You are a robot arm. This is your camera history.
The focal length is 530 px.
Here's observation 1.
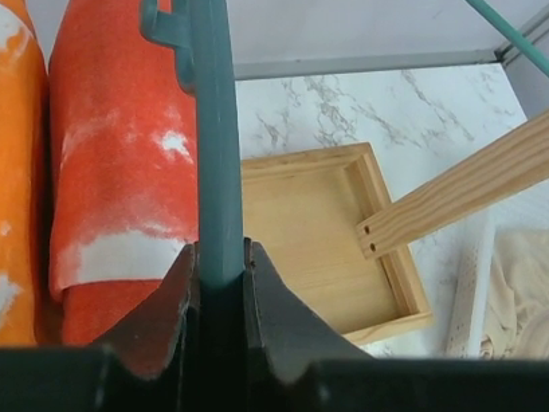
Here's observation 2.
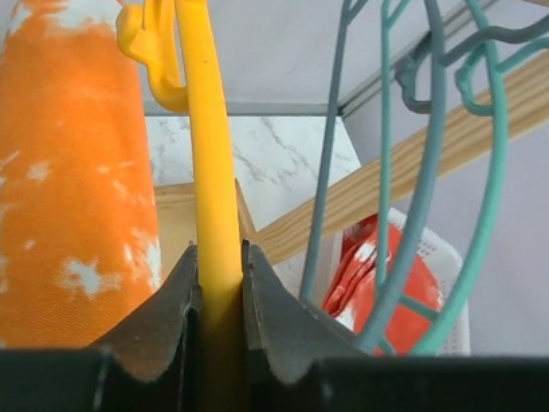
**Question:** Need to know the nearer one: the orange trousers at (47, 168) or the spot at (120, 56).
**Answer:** orange trousers at (47, 168)

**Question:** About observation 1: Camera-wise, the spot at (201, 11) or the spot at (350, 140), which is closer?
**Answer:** spot at (201, 11)

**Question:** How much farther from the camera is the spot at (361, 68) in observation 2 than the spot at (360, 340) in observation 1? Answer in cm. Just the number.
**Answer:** 38.5

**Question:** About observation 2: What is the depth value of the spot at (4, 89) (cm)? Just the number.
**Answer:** 19.0

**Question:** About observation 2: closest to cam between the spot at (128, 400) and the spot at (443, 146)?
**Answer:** spot at (128, 400)

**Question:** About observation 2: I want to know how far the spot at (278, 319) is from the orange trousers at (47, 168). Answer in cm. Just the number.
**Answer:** 12.3

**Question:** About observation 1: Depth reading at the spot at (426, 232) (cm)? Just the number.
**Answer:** 58.0

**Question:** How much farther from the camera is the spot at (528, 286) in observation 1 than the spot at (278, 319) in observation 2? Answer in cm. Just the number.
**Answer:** 55.7

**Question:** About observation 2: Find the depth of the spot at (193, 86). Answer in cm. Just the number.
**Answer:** 12.4

